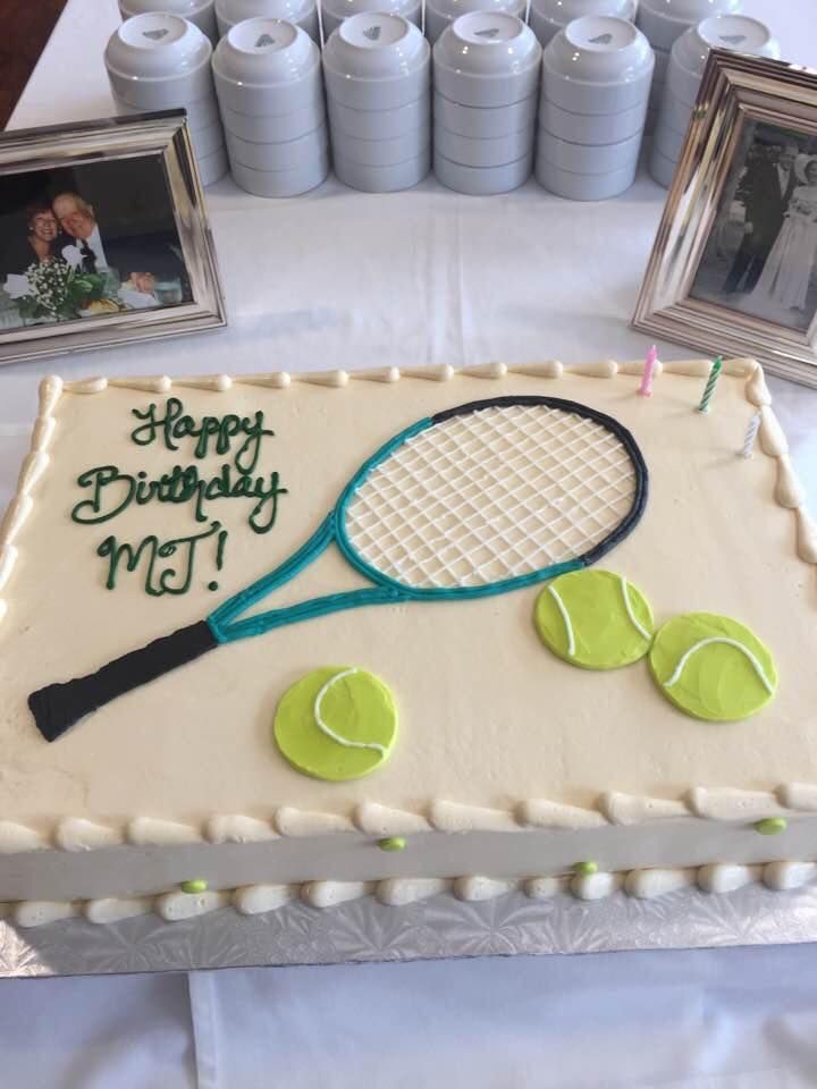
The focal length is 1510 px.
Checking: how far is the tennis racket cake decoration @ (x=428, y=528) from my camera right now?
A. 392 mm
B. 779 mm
B
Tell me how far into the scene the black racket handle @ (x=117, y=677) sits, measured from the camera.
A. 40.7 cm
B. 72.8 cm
B
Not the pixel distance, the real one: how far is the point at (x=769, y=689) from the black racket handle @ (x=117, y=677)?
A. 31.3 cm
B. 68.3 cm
A
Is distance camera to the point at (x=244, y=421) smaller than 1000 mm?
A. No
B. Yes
B
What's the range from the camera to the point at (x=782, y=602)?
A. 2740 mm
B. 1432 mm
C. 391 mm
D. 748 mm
D
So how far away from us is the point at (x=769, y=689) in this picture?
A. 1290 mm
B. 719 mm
B
